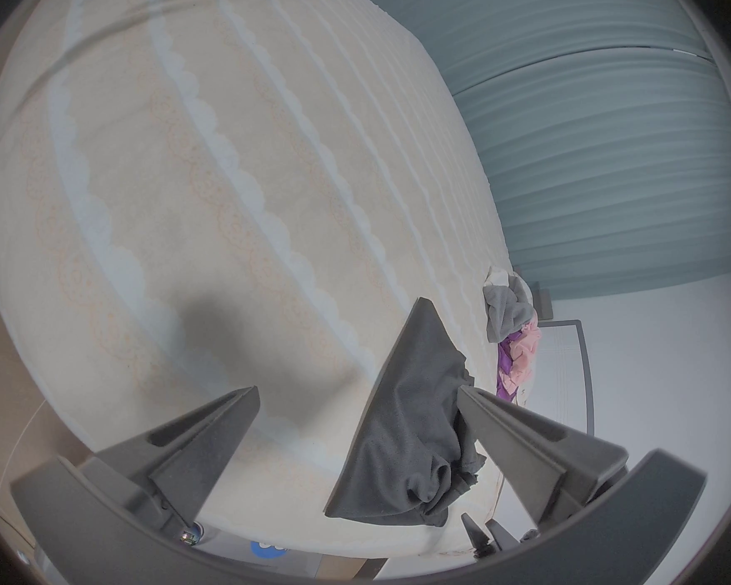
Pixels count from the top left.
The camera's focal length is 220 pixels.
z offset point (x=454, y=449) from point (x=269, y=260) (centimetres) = 10.6
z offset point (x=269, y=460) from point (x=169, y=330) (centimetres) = 2.4
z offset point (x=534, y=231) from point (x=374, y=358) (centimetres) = 111.7
